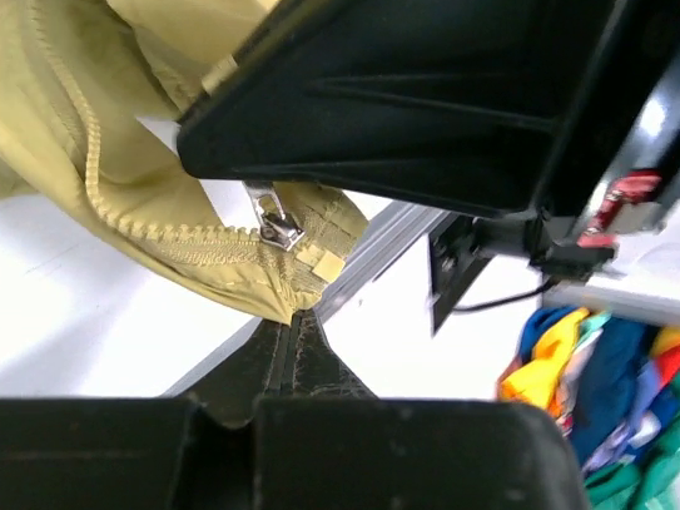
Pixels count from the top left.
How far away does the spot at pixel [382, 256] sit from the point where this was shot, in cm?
41.2 centimeters
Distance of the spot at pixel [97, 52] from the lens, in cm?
19.4 centimeters
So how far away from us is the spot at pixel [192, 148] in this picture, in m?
0.108 meters
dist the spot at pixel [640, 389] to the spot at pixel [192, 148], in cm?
75.4 centimeters
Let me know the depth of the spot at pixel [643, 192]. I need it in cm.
9.3 centimeters
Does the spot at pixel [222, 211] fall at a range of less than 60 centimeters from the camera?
yes
